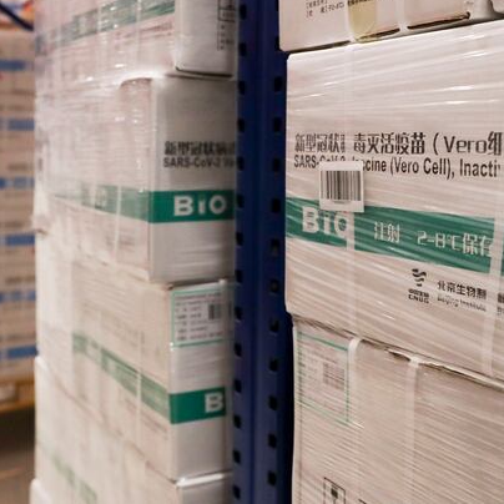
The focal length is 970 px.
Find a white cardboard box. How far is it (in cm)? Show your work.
Pixel: (140, 358)
Endpoints: (38, 243), (227, 463)
Size in pixels = √((227 − 38)² + (463 − 243)²) = 290 px
Physical size ≈ 54.0 cm
Depth = focal length × physical size / size in pixels = 970 × 54.0 / 290 = 180.6 cm
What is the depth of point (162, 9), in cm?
174.3
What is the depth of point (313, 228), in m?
1.45
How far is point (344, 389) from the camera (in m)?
1.41
